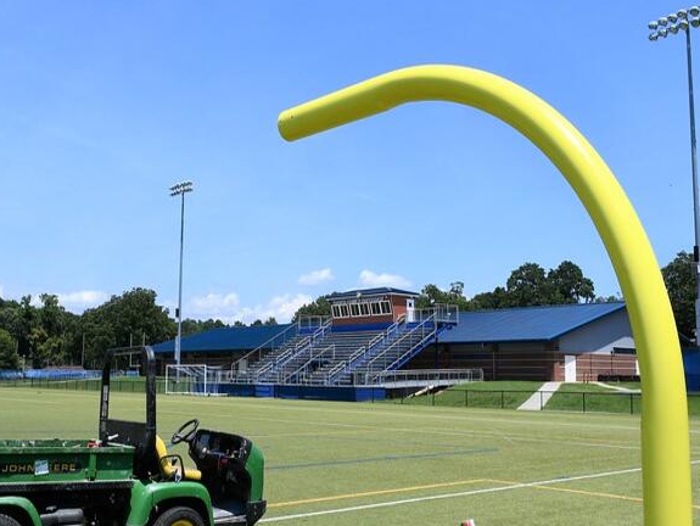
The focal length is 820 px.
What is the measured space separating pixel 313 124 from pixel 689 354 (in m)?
53.2

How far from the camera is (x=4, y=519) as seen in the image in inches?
257

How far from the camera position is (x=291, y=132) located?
4230 mm

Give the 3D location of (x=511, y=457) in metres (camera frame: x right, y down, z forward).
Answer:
(3.45, 4.14, 17.39)

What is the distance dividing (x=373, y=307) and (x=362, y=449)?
49.6 m

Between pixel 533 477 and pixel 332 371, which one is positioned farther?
pixel 332 371

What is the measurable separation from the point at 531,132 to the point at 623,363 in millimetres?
64432

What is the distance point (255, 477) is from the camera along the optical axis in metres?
8.15

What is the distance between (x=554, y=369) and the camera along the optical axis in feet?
190

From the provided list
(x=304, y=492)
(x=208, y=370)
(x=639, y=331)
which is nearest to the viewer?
(x=639, y=331)

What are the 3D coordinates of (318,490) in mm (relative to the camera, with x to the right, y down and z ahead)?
(-482, 3459, 12460)

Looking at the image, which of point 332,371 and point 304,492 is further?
point 332,371

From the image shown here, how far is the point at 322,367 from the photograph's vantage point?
6557 centimetres

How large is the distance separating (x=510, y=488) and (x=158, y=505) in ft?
22.7

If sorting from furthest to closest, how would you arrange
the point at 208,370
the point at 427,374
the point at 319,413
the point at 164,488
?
1. the point at 208,370
2. the point at 427,374
3. the point at 319,413
4. the point at 164,488

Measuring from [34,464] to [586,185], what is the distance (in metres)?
5.64

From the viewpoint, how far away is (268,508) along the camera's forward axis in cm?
1084

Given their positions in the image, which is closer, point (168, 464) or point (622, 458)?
point (168, 464)

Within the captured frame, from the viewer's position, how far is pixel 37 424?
26514 mm

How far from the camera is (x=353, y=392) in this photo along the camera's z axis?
170ft

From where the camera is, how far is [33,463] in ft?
22.8

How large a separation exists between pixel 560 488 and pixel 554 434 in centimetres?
1181

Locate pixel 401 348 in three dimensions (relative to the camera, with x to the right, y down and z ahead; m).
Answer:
(3.90, 6.54, 62.30)
